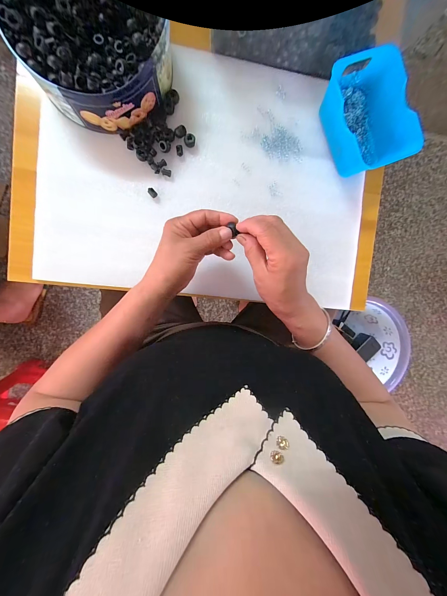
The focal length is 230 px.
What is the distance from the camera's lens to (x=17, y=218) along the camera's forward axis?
0.342 metres

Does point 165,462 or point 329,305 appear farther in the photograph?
point 329,305

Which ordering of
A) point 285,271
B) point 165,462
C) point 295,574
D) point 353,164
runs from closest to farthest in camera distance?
1. point 295,574
2. point 165,462
3. point 285,271
4. point 353,164

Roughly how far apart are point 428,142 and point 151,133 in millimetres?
1184

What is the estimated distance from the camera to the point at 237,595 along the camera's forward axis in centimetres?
10.9

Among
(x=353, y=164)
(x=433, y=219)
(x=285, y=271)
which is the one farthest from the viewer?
(x=433, y=219)

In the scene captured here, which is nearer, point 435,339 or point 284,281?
point 284,281

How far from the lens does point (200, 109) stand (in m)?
0.352

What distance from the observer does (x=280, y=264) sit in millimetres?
237

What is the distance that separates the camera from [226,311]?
2.932 ft

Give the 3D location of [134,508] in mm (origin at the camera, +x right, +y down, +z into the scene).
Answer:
(-52, 124, 133)

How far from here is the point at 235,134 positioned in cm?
36.0

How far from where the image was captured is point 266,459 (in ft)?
0.525

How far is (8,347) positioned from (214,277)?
894 millimetres

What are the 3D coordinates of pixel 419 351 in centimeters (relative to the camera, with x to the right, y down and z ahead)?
(86.1, 23.3, 99.5)

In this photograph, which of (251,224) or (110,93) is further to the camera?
(110,93)

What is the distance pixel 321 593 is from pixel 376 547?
0.043 meters

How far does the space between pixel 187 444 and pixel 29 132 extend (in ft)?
1.551

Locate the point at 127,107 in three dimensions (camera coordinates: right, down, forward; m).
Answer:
(-0.128, -0.254, 0.303)

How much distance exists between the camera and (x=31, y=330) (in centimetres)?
81.0

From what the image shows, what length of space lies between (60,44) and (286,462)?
0.496m

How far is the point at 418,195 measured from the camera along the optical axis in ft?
3.081

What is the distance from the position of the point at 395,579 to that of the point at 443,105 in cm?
153.6
